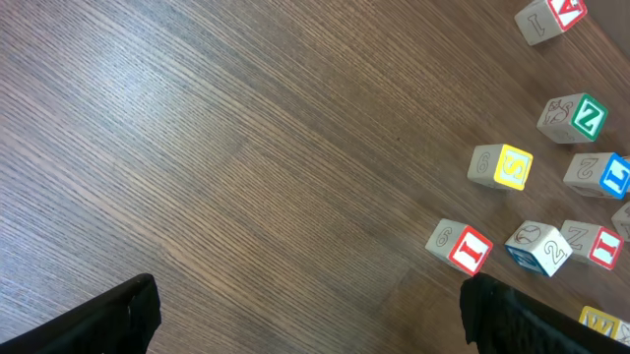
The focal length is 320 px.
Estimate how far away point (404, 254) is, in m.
0.259
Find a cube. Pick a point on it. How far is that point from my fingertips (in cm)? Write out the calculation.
Where the fingertips would meet: pixel (313, 290), depth ≈ 9.5 cm
Cube: pixel (460, 246), depth ≈ 23.5 cm
Ahead = object depth − fingertip depth = 23.5 − 9.5 = 14.0 cm
Right of the fingertips ≈ 10.7 cm
Down from the fingertips ≈ 1.7 cm
Straight-line distance = √(ahead² + right² + down²) = √(14.0² + 10.7² + 1.7²) = 17.7 cm
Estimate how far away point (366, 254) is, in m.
0.252
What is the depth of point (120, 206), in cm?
21.1
